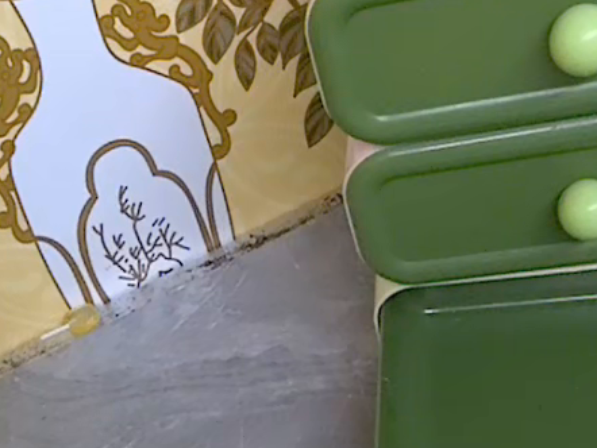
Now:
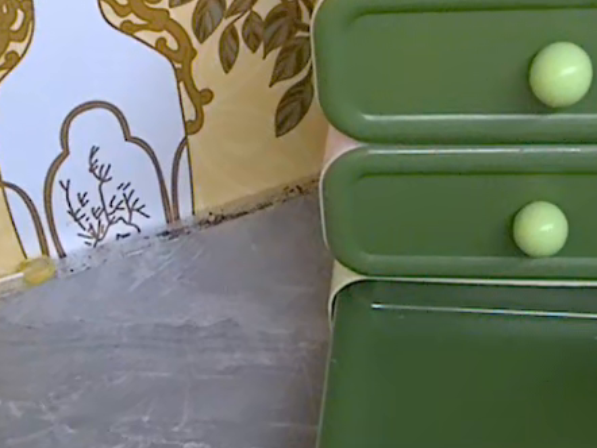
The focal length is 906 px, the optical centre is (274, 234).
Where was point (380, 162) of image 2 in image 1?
[402, 164]
